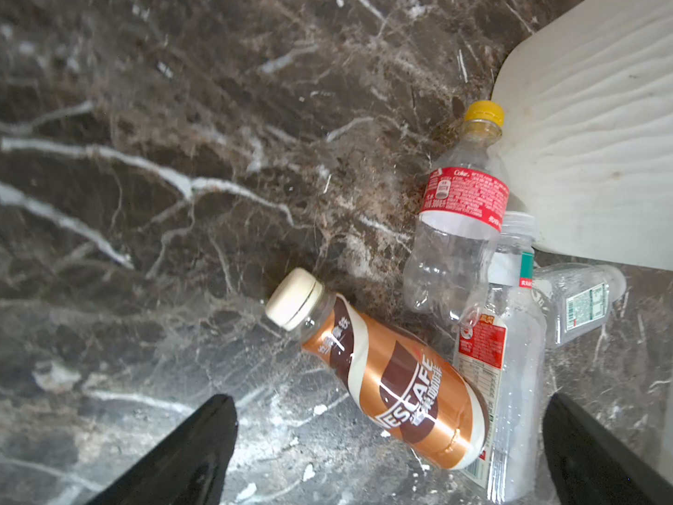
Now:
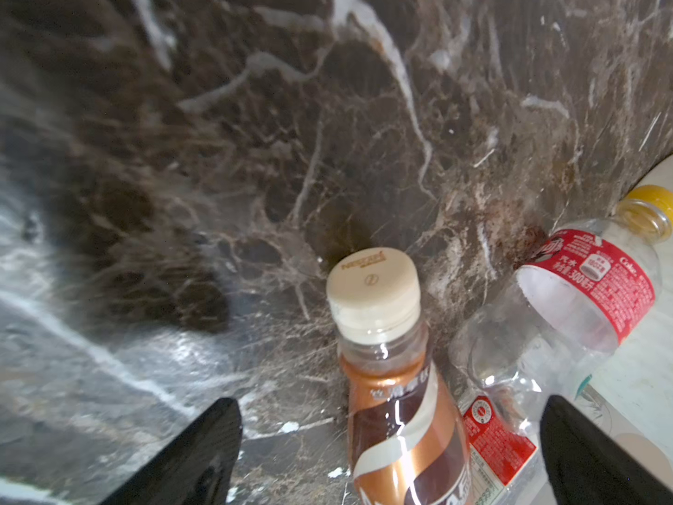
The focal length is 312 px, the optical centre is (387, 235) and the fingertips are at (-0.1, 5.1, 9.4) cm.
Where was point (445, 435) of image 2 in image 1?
[385, 347]
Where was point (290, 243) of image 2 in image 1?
[238, 302]
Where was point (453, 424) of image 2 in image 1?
[394, 340]
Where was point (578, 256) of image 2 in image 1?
[433, 189]
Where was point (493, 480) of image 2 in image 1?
[492, 370]
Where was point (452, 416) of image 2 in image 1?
[388, 335]
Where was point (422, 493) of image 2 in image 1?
[392, 390]
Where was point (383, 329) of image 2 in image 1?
[298, 309]
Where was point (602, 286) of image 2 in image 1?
[450, 198]
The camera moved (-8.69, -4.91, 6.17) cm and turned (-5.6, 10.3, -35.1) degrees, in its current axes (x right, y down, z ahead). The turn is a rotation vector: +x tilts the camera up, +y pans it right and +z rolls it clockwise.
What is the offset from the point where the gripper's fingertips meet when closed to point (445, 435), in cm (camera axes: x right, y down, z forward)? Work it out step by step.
Match in image 1: (385, 347)
Lens distortion: small
Corrected for the turn = (385, 347) rotated by (5.6, -10.3, 35.1) degrees = (276, 280)
Parallax in x = 276 - 445 = -169 px
Pixels from centre = 276 - 387 = -111 px
Depth = (focal length * move right - pixels from centre * move ahead) / parallax = (312 * (-8.69) - (-111) * 6.17) / (-169) = (-2711.28 - (-684.87)) / (-169) = -2026.41 / (-169) = 12.0 cm
Right of the camera ~ 2.2 cm
Down from the camera ~ 7.2 cm
Offset = (right, down, depth) - fingertips = (2.2, 7.2, 12.0) - (-0.1, 5.1, 9.4) = (2.3, 2.1, 2.6) cm
Between the fingers? no
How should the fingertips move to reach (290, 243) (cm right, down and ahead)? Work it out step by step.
Match in image 1: (238, 302)
Lens distortion: small
Corrected for the turn = (238, 302) rotated by (5.6, -10.3, 35.1) degrees = (161, 152)
Parallax in x = 161 - 290 = -129 px
Pixels from centre = 161 - 387 = -226 px
Depth = (focal length * move right - pixels from centre * move ahead) / parallax = (312 * (-8.69) - (-226) * 6.17) / (-129) = (-2711.28 - (-1394.42)) / (-129) = -1316.86 / (-129) = 10.2 cm
Right of the camera = (x - centre x) * depth / focal length = (290 - 387) * 10.2 / 312 = -3.2 cm
Down from the camera = (y - centre y) * depth / focal length = (243 - 235) * 10.2 / 312 = 0.3 cm
Offset = (right, down, depth) - fingertips = (-3.2, 0.3, 10.2) - (-0.1, 5.1, 9.4) = (-3.1, -4.8, 0.8) cm
Between the fingers? no
